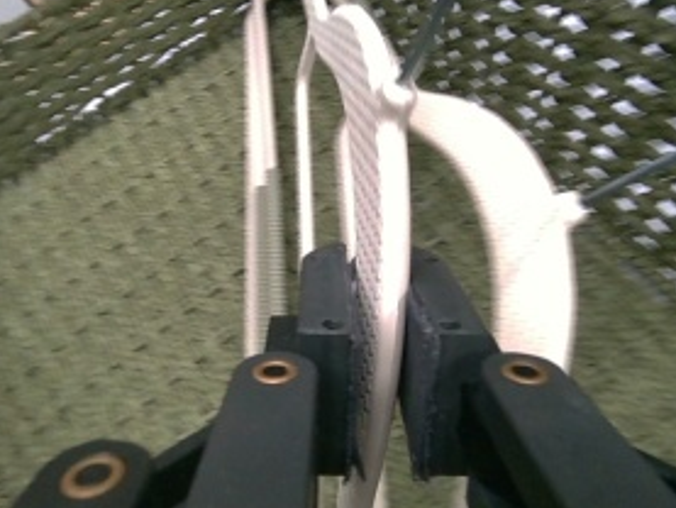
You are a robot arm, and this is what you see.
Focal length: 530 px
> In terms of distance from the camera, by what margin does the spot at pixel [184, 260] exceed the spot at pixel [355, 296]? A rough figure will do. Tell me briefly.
About 6 inches further away.
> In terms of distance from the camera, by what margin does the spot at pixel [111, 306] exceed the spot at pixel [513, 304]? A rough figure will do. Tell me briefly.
About 6 inches further away.
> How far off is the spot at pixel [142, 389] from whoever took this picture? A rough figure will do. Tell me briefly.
Depth: 8 inches.
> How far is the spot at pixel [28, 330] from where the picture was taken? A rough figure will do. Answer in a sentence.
It's about 9 inches away.
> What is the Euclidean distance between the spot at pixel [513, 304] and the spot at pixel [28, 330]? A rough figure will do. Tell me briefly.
Best guess: 9 inches.
